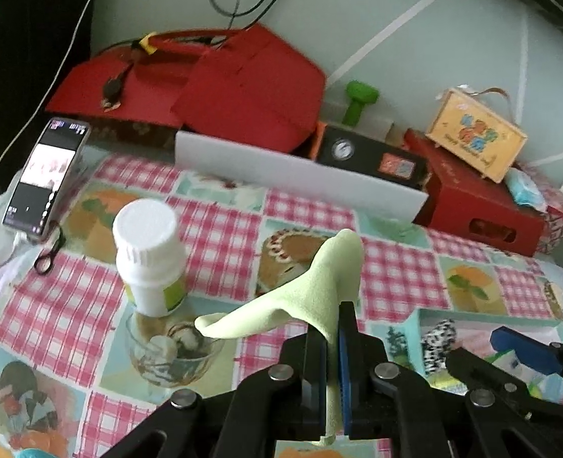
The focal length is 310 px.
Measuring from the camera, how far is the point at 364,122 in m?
0.70

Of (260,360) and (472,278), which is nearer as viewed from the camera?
(260,360)

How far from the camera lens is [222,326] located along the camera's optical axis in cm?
12.8

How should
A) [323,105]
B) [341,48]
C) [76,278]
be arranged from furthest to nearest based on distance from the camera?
1. [323,105]
2. [341,48]
3. [76,278]

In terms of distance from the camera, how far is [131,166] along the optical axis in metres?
0.40

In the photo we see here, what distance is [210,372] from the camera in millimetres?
241

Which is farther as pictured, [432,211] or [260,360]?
[432,211]

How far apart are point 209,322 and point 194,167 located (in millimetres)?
379

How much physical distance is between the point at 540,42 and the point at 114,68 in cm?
96.3

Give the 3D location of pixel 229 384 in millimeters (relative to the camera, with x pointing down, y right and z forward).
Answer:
(129, -47, 237)

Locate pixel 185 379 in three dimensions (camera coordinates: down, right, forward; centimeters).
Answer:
(12.5, -8.5, 23.1)

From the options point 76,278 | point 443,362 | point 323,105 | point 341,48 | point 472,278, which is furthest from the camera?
point 323,105

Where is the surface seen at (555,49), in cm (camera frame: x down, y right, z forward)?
(-47.4, 67.3, 45.3)

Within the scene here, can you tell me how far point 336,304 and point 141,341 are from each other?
0.702 feet

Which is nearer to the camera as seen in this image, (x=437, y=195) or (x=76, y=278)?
(x=76, y=278)

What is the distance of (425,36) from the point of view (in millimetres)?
542

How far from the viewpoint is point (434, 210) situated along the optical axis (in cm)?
50.9

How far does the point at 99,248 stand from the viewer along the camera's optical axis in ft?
0.98

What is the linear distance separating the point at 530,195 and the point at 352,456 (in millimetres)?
651

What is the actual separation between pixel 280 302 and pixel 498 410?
81mm

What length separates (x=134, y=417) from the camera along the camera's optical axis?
194mm

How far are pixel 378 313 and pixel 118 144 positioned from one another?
592mm

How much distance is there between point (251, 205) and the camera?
39.5cm
